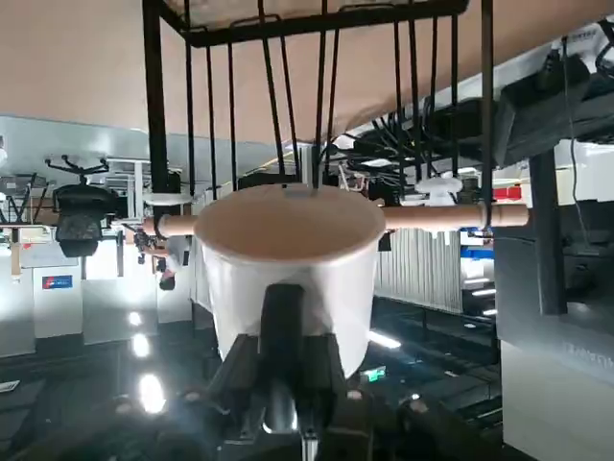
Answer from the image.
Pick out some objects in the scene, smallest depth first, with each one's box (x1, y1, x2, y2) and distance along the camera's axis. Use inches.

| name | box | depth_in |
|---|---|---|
| black office chair | [45, 156, 117, 257] | 181.7 |
| blue sign | [42, 276, 73, 290] | 255.5 |

